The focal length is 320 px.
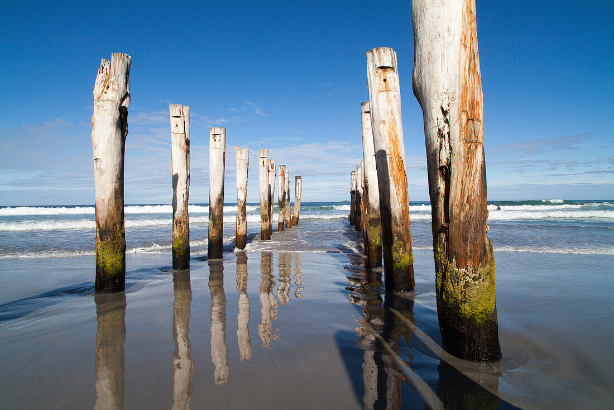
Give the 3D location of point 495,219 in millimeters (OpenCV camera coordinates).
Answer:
(14057, 1059, 23828)

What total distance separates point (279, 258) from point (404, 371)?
5.90 meters

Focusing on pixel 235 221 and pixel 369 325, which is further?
pixel 235 221

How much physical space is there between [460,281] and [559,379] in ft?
3.19

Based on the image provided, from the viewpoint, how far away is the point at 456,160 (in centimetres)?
223

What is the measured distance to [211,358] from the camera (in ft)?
8.23

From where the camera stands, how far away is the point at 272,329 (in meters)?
3.12

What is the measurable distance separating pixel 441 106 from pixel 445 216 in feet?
2.60

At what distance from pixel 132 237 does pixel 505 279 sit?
13392mm

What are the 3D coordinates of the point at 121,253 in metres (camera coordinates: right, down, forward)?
(-2.67, 0.70, 4.61)

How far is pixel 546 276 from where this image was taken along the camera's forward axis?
18.9 feet

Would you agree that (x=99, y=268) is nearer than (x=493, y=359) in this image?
No

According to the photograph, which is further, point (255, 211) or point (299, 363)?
point (255, 211)

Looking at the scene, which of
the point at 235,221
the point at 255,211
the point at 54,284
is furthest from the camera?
the point at 255,211

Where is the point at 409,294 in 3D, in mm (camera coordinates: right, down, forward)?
(1407, 1230, 4398)

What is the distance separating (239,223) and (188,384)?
26.3 feet

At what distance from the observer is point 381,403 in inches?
76.4

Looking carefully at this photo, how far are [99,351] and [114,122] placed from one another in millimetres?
2965

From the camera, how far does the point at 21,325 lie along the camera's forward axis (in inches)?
133

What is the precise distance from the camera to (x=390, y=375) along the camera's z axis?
2250 millimetres

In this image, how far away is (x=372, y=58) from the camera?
438 cm

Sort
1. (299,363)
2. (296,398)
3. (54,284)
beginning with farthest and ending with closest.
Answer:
(54,284) → (299,363) → (296,398)

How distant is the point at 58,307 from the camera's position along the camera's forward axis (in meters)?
4.03
